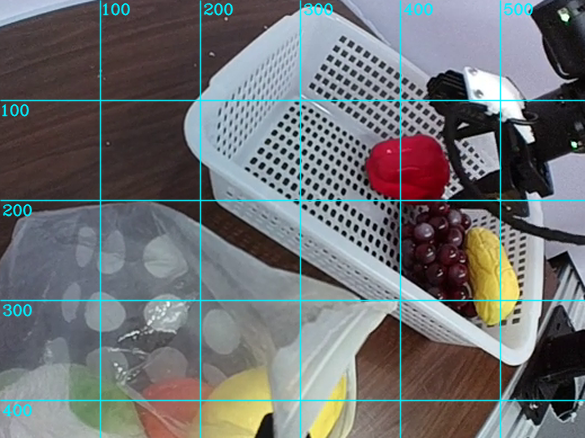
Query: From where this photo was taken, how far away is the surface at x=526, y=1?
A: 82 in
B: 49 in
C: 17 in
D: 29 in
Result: C
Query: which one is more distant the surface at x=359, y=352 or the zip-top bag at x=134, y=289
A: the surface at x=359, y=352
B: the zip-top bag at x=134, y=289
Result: A
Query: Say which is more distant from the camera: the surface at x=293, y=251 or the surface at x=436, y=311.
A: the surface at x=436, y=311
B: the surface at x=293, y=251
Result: B
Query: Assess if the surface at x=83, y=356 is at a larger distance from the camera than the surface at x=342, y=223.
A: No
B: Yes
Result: A
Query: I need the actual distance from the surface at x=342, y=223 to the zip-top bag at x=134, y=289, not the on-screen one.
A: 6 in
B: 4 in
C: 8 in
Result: C
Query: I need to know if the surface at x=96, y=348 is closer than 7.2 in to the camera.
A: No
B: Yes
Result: A
